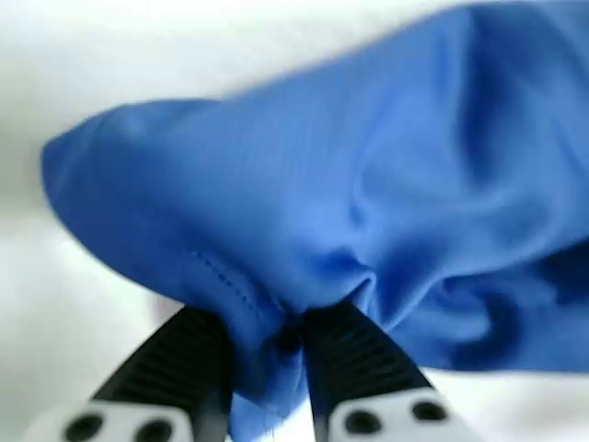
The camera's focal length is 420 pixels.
The spot at pixel <501, 406> sits 0.205 m from the camera.
distance from the spot at pixel <437, 406> to the spot at pixel <501, 406> is roughly 0.160 m
From where the picture was taken, the spot at pixel <96, 326> is about 0.157 m away.
The range from the camera to the spot at pixel <119, 354> is 0.167 m.
A string stretched from the spot at pixel <194, 315> to the spot at pixel <96, 326> would measure 0.072 m.
